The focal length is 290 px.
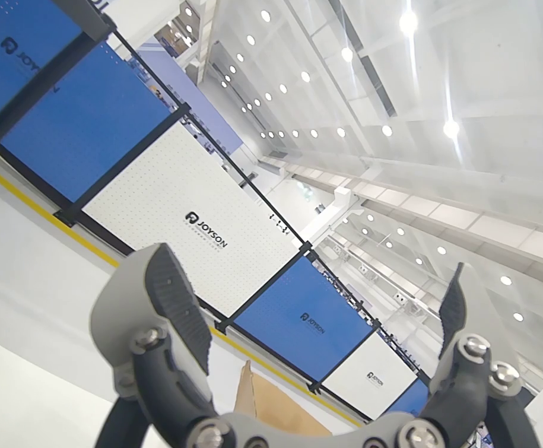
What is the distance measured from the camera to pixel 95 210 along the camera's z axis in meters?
2.282

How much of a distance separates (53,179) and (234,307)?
1.707 meters

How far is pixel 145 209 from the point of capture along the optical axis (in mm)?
2355

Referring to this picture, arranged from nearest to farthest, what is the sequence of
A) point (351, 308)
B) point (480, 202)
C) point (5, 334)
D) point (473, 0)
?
point (5, 334)
point (351, 308)
point (473, 0)
point (480, 202)

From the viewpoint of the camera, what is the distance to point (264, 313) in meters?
2.864

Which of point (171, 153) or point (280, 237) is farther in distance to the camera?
point (280, 237)

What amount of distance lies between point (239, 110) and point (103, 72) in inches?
510.66

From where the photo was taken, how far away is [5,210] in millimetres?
1791

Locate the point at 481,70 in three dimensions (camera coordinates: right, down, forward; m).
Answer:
(4.821, -3.632, 6.081)

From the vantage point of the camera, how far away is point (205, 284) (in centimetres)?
263.8

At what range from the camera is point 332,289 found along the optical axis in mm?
2975

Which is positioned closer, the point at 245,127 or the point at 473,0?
the point at 473,0

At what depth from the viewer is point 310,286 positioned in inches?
114.05

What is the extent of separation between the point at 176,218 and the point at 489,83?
7675mm

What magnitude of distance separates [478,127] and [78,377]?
931.6 cm

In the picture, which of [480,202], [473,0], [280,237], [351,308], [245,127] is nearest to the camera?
[280,237]

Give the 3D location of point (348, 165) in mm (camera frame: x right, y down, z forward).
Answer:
(3575, -2712, 13099)

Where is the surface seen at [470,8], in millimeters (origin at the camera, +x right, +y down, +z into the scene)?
(4051, -4532, 5443)

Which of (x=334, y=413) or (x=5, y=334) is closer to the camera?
(x=5, y=334)

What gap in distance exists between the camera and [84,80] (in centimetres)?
205.1

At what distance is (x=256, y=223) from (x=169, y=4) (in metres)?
8.259

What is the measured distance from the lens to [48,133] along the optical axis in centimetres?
209.2

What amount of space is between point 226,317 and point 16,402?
96.99 inches
